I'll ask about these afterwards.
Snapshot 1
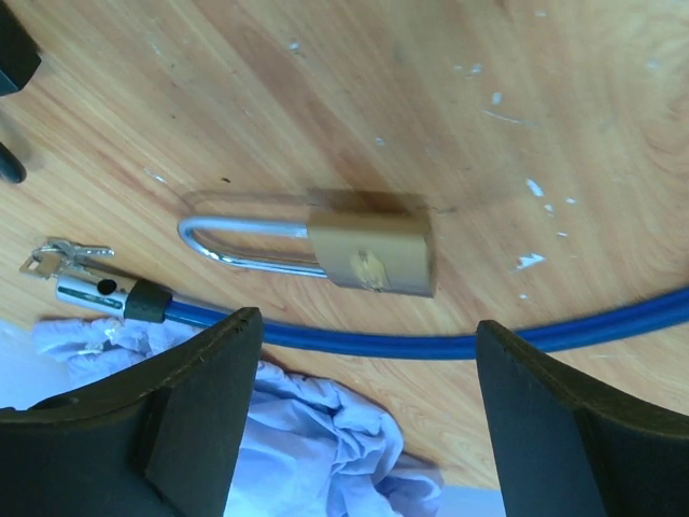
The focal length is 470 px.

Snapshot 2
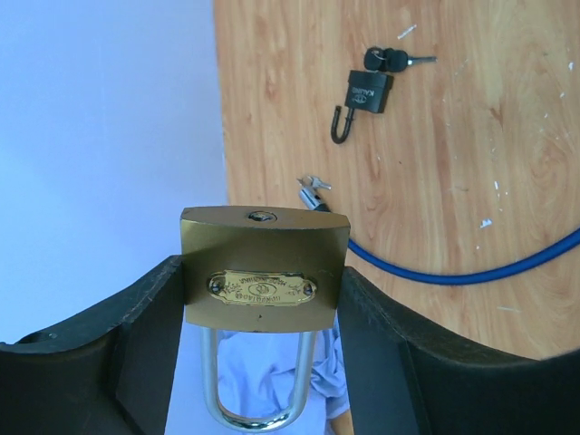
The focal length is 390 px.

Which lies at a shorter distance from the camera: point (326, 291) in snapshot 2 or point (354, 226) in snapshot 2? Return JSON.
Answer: {"estimate": "point (326, 291) in snapshot 2"}
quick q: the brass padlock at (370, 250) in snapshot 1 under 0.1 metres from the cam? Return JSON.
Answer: {"estimate": false}
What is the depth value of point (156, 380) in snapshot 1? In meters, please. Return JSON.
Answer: {"estimate_m": 0.088}
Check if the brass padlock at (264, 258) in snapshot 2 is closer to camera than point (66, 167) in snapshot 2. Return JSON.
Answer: {"estimate": true}
